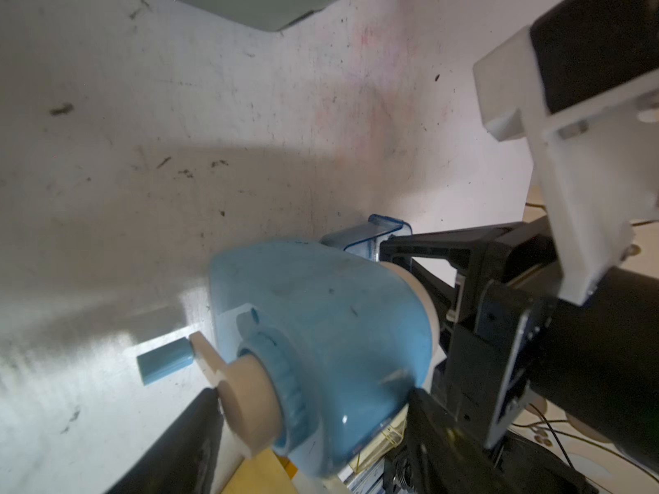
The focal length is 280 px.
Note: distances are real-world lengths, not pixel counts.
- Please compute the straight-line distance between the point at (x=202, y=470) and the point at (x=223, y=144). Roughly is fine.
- 11 centimeters
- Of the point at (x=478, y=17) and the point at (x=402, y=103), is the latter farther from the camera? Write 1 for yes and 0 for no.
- 0
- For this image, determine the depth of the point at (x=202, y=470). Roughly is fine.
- 8 centimeters
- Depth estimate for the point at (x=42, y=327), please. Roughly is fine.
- 9 centimeters
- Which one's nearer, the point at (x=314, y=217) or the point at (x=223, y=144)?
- The point at (x=223, y=144)
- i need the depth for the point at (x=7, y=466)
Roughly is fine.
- 9 centimeters
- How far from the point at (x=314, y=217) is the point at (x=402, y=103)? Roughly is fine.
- 10 centimeters
